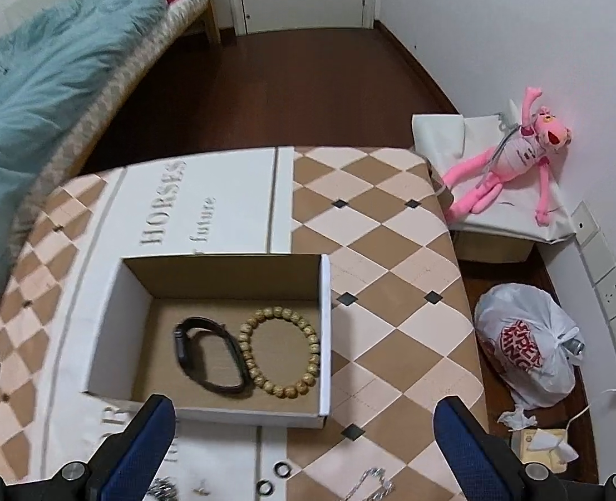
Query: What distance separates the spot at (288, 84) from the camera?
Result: Approximately 149 centimeters
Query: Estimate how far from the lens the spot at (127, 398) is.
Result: Approximately 25 centimeters
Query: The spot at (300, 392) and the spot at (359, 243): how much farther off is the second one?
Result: Approximately 9 centimeters
